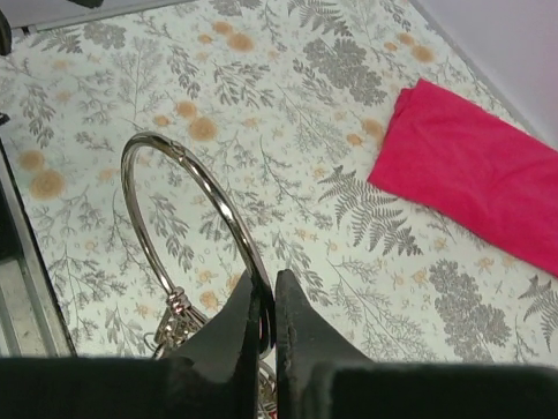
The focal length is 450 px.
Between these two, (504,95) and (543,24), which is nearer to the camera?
(543,24)

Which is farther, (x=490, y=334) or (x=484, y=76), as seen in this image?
(x=484, y=76)

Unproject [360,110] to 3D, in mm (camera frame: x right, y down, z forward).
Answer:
(119, -145, 667)

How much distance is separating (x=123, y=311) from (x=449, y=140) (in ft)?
1.579

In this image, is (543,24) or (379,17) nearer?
(543,24)

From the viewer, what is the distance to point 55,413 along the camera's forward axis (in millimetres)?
31

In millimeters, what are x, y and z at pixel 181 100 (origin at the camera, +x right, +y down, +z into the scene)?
(-133, -148, 617)

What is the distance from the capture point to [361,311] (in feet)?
1.676

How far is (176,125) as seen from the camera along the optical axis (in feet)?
1.953

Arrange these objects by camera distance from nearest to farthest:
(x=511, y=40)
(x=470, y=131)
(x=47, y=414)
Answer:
(x=47, y=414) → (x=470, y=131) → (x=511, y=40)

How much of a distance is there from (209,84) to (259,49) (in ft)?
0.368

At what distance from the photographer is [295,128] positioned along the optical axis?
0.628 m

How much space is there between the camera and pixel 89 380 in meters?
0.033

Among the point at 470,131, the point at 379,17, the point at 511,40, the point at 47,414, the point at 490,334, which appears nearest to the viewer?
the point at 47,414

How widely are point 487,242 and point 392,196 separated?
0.136 meters

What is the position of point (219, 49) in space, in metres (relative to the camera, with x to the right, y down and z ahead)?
(-0.089, -0.240, 0.680)

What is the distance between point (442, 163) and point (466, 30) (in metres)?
0.316

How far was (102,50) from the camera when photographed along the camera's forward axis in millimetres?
637

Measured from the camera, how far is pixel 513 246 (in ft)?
1.902

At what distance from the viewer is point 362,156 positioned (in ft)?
2.048

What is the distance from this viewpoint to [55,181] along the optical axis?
0.524 meters

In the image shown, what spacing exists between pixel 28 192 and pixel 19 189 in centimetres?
1.1

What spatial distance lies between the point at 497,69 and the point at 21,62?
727mm
